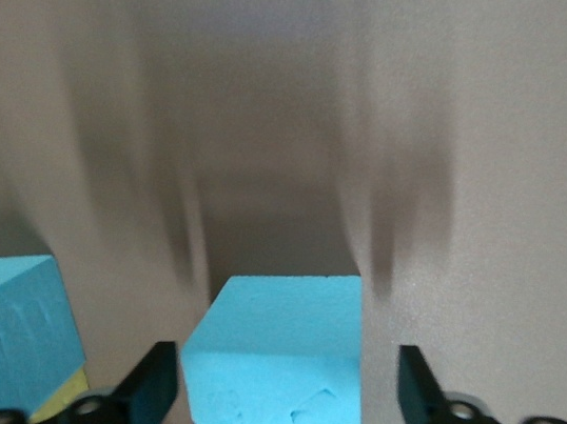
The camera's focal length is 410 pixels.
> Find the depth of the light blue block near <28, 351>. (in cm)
17.3 cm.
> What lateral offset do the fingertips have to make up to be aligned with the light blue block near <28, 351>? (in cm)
Left by 11.2 cm.
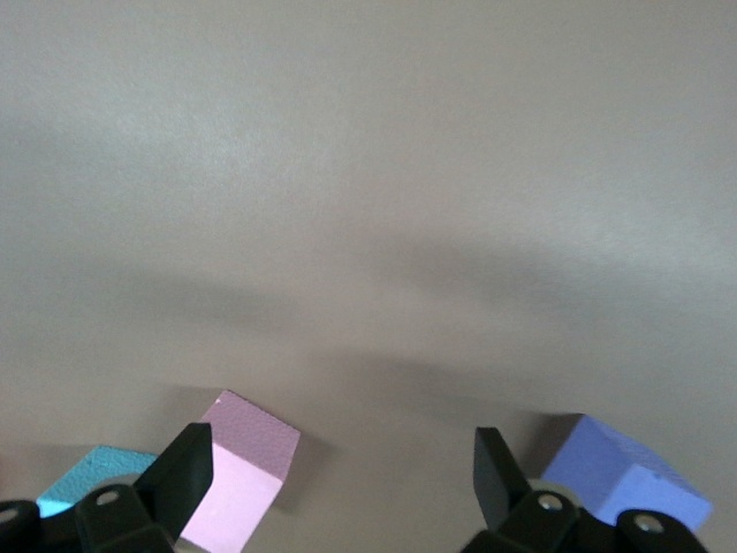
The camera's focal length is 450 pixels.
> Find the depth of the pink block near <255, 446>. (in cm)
26.7 cm.
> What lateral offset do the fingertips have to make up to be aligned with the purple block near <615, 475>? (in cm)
Right by 15.5 cm.
